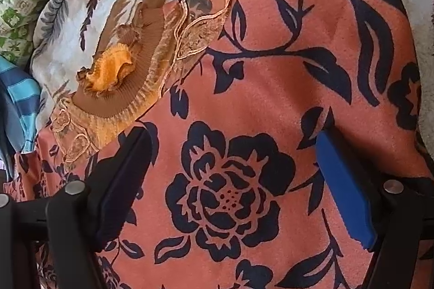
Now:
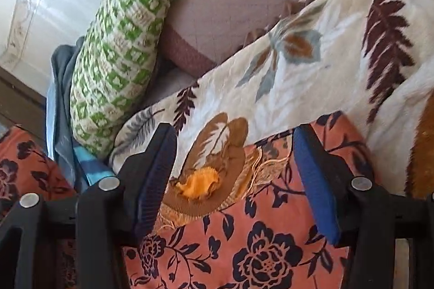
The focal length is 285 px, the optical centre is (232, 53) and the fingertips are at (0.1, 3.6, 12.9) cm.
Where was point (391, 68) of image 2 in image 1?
out of view
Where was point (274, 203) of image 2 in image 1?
[217, 86]
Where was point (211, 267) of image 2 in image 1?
[136, 213]
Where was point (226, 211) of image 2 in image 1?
[145, 116]
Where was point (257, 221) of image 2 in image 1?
[193, 122]
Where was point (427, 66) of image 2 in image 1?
out of view
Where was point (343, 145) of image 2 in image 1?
out of view
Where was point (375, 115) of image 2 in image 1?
out of view
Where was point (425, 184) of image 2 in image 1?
out of view
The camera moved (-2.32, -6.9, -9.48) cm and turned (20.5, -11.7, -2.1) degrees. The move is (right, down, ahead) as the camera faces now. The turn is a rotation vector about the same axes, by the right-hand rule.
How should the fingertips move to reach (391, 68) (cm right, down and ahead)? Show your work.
Same point in image 1: out of view, so can't triangulate
Depth by eye ≈ 22.7 cm
Right of the camera ≈ 14.2 cm
Down from the camera ≈ 1.4 cm
From the fingertips = (right, down, depth) − fingertips = (14.2, 1.4, 22.7) − (0.1, 3.6, 12.9) = (14.1, -2.2, 9.8) cm
Is that point where the fingertips would close? no
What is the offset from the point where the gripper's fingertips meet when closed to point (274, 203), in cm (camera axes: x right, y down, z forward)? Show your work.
Same point in image 1: (217, 86)
Lens distortion: too large to triangulate
Depth by eye ≈ 23.4 cm
Right of the camera ≈ 3.8 cm
Down from the camera ≈ 13.9 cm
From the fingertips = (right, down, depth) − fingertips = (3.8, 13.9, 23.4) − (0.1, 3.6, 12.9) = (3.7, 10.3, 10.5) cm
Is that point where the fingertips would close? no
